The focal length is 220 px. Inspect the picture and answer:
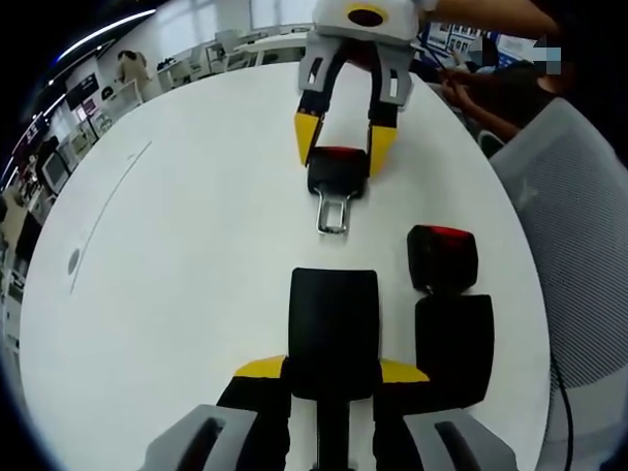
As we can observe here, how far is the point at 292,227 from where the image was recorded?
176 millimetres

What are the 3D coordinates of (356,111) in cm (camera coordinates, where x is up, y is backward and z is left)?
(18.9, -28.8, -6.1)

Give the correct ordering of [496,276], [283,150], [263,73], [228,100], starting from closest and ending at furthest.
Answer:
[496,276], [283,150], [228,100], [263,73]

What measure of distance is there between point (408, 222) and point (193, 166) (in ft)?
0.796

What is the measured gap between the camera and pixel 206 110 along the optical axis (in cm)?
32.2

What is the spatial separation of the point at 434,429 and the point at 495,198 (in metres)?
0.270

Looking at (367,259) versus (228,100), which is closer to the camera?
(367,259)

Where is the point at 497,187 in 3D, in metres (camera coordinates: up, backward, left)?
(0.071, -0.212, -0.240)

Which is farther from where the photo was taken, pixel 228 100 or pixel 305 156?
pixel 228 100

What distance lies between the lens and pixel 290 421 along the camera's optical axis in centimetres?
10.0

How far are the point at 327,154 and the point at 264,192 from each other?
67mm

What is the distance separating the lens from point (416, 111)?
1.002 ft

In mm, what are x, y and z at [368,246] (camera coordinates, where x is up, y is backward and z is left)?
(-8, -166, -42)

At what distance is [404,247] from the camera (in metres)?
0.165

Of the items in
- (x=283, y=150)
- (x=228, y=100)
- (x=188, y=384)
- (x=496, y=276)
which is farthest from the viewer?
(x=228, y=100)

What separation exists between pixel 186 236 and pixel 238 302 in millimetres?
83

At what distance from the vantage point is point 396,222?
0.178 m

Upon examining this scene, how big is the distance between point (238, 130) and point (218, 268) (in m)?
0.201

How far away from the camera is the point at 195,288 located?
0.489 ft

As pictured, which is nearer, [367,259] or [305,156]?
[367,259]

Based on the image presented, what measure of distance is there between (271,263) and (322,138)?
0.540ft

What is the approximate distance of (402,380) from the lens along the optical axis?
7.2 centimetres

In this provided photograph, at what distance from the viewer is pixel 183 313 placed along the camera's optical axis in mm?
139
